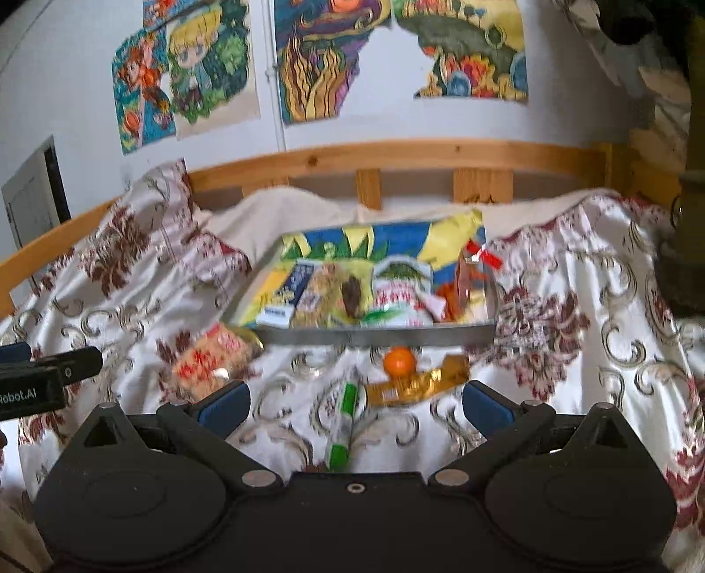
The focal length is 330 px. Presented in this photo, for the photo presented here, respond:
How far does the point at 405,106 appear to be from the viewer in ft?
1.90

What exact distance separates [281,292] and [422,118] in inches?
17.69

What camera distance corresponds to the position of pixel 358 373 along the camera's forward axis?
13.68 inches

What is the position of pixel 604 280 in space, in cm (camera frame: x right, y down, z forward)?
(30.6, -2.9, 32.2)

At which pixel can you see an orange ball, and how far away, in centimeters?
[398, 361], 32.4 centimeters

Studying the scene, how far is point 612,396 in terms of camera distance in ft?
0.76

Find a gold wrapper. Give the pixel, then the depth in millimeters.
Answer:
(419, 383), 293 millimeters

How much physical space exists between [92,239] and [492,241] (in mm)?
695

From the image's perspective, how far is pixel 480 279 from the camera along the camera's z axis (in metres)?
0.41

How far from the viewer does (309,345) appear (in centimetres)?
39.7

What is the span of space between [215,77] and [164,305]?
1.892 ft

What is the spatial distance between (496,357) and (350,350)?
0.17 metres

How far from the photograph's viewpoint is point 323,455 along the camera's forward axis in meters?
0.25

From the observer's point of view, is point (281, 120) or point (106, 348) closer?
point (106, 348)

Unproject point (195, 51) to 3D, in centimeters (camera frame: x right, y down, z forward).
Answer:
(-40.0, -62.7, 56.1)

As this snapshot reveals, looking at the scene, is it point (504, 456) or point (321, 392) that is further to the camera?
point (321, 392)

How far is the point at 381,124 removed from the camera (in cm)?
60.8

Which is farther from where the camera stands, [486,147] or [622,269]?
[486,147]

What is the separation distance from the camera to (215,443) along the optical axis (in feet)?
0.22

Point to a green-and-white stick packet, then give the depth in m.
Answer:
(343, 426), 0.268 m
